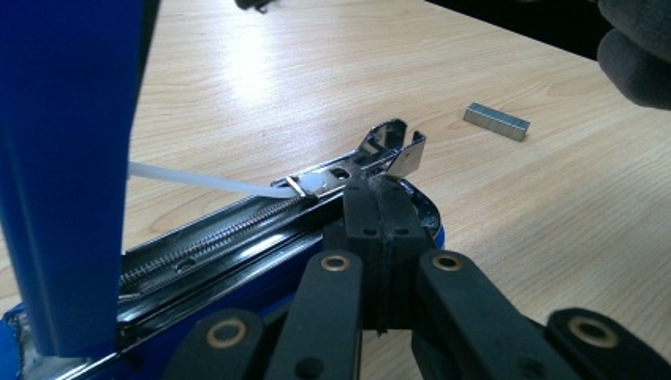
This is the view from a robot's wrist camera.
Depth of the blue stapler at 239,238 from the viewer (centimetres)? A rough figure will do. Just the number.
8
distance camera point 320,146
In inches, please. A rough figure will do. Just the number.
7
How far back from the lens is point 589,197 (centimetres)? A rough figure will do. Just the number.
16
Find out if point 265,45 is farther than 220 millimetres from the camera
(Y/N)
Y
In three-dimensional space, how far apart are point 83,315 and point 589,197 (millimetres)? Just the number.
196
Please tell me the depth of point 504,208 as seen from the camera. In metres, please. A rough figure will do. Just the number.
0.15
